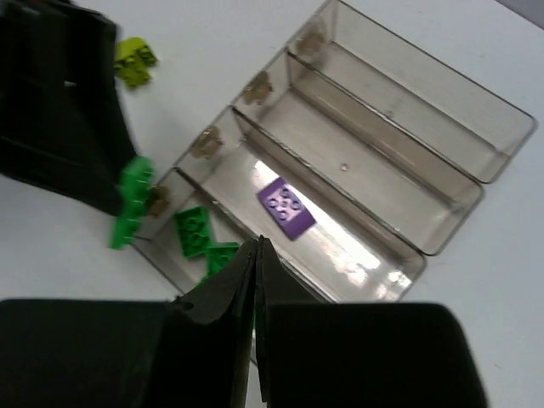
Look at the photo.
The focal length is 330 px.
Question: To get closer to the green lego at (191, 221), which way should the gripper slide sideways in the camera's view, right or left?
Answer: Left

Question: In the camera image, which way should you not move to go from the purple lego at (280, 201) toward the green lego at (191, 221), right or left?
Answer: Right

